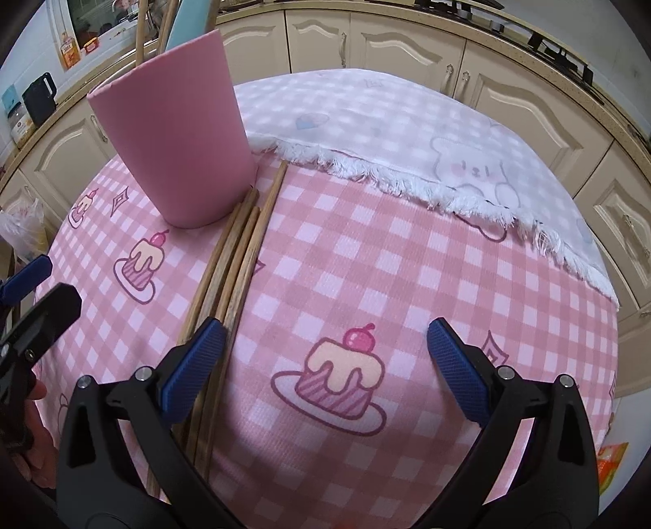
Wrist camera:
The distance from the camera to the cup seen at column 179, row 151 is 103 mm.
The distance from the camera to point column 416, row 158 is 172 mm.
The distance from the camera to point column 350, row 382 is 103 mm.
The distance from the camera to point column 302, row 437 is 90 mm.
